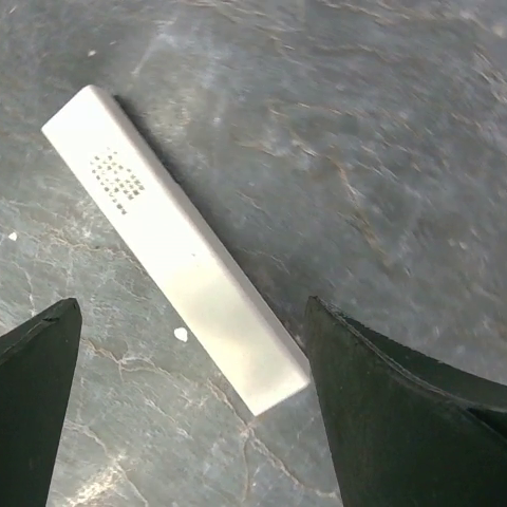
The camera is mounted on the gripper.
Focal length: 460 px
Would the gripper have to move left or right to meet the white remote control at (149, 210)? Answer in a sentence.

Compared with the jaws, the white remote control is off to the left.

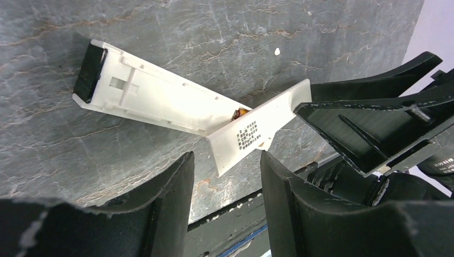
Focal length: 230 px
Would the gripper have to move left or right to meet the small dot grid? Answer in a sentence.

Compared with the jaws, the small dot grid is off to the right.

